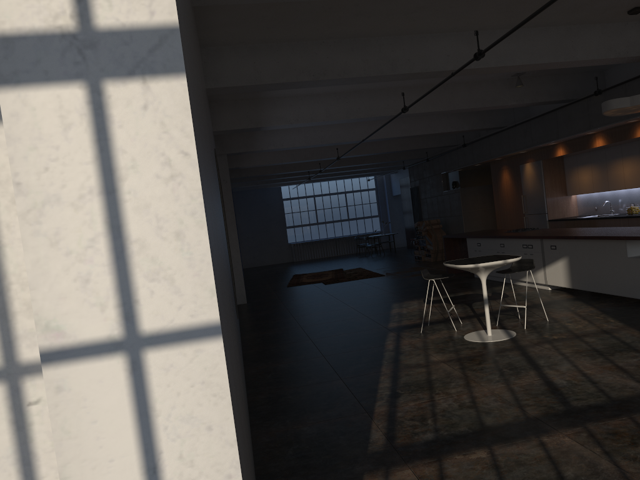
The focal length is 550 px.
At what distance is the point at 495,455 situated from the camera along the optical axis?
3573mm

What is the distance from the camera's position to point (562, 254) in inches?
350

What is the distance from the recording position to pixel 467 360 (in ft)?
19.1

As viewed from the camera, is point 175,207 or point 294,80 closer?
point 175,207

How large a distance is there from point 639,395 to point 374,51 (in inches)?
203

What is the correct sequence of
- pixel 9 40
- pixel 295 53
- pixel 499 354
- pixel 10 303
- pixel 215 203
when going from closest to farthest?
pixel 9 40
pixel 10 303
pixel 215 203
pixel 499 354
pixel 295 53

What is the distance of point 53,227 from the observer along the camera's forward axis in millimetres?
1247

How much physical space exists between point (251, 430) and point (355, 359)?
82.4 inches

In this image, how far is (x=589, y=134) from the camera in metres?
11.1

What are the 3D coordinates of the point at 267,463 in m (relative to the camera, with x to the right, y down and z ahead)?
(-0.53, 1.49, 3.90)

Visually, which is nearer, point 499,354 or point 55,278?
point 55,278

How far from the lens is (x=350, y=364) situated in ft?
20.7

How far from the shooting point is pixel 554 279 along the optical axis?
9.21 metres

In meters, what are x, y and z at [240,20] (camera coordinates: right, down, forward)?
(-1.15, -2.57, 6.12)

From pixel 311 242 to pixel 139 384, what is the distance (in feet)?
81.3

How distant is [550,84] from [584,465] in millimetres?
9370

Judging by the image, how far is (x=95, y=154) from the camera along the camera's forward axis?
4.13ft

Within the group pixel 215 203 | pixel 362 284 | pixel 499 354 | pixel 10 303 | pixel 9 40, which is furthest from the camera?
pixel 362 284

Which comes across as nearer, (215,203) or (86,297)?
(86,297)

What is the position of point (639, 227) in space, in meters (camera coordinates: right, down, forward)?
(4.46, -0.37, 8.34)

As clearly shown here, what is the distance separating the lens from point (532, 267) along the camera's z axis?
713cm

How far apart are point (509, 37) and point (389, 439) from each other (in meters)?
5.98

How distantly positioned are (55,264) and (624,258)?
7686mm
